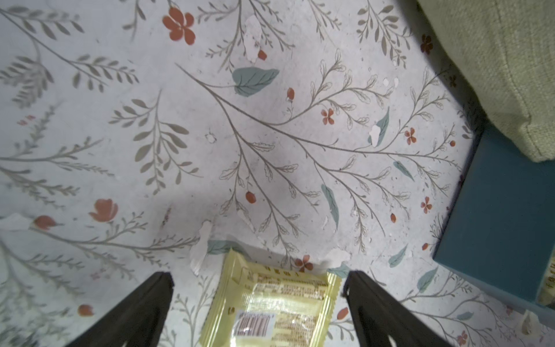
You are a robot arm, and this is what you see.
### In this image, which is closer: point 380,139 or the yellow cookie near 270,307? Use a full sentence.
From the camera's viewpoint, the closer of point 380,139 and the yellow cookie near 270,307 is the yellow cookie near 270,307.

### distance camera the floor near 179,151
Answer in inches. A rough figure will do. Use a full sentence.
The depth of the floor near 179,151 is 4 inches.

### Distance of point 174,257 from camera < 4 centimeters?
No

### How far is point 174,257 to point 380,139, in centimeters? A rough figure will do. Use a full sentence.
The distance separating point 174,257 and point 380,139 is roughly 17 centimeters.

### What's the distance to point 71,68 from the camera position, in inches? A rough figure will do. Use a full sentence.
Point 71,68 appears at a camera distance of 4 inches.

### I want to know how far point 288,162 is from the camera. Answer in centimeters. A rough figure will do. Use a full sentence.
The z-distance from the camera to point 288,162 is 13 centimeters.

